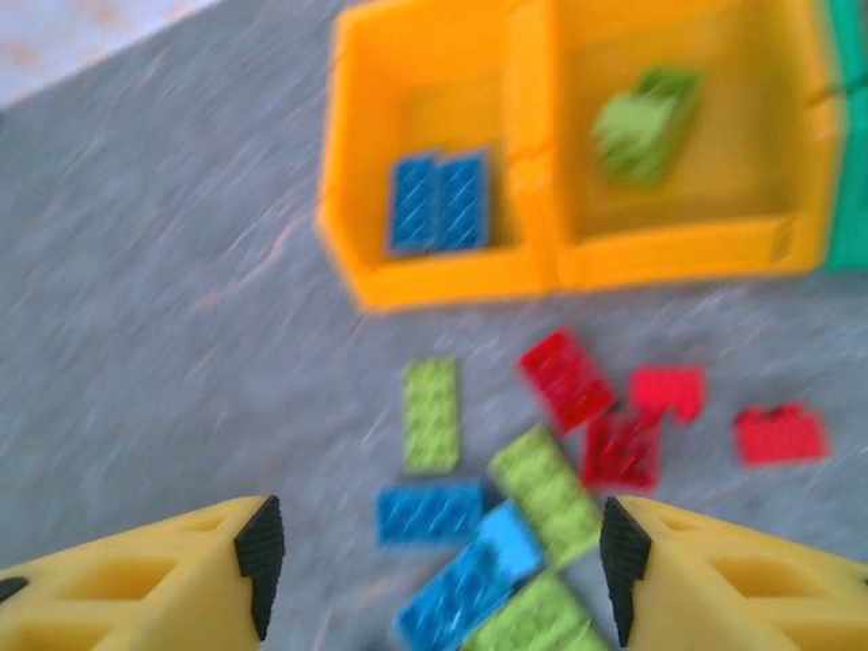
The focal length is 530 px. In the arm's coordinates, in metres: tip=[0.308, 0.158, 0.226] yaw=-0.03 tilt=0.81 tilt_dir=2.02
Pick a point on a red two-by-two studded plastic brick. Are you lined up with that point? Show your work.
Red two-by-two studded plastic brick: at (559, 366)
Where the gripper would land if lowered straight down: (603, 479)
Error right in the image ≈ -0.022 m
Error up in the image ≈ 0.057 m
Image right, in the arm's axes = (cos(yaw), sin(yaw)) = (cos(-0.03), sin(-0.03)) = (1.000, -0.030)
Image up, in the arm's axes = (-sin(yaw), cos(yaw)) = (0.030, 1.000)
Move = error right × image right + error up × image up = -0.022 × (1.000, -0.030) + 0.057 × (0.030, 1.000) = (-0.020, 0.058) m
Goal = tip + move = (0.308, 0.158) + (-0.020, 0.058) = (0.288, 0.216) m
Distance to move = √((-0.020)² + 0.058²) = 0.061 m
Lined up (within 0.02 m)? 0.061 ≥ 0.02, so no
